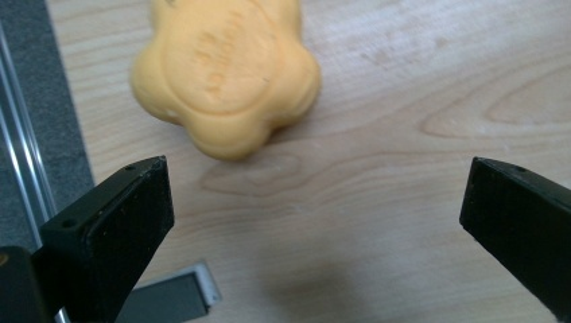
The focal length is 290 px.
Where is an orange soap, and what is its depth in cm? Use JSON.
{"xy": [225, 72], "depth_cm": 9.1}
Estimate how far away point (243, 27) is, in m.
0.090
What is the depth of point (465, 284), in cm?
12.9
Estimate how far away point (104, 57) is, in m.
0.126
